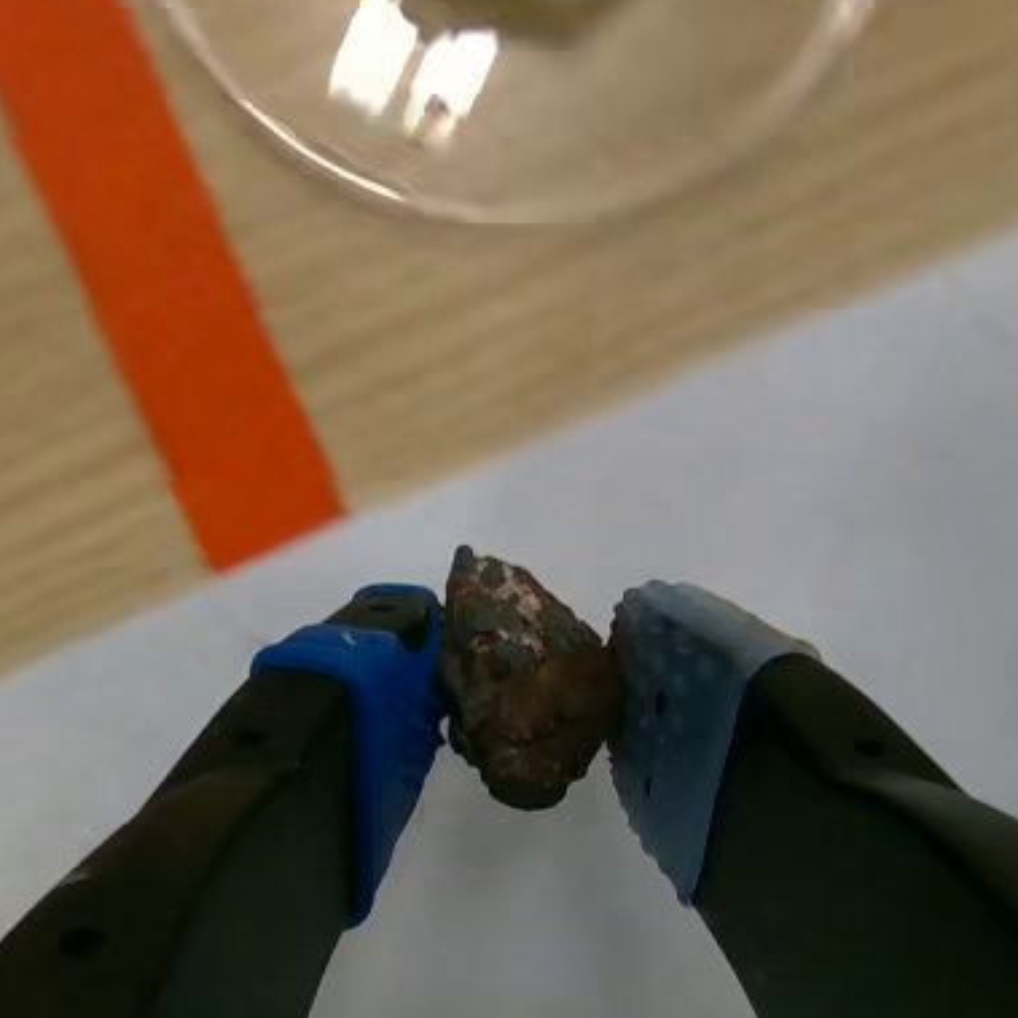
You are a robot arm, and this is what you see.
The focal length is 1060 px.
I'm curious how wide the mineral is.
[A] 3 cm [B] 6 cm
A
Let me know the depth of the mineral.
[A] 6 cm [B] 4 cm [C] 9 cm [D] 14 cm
D
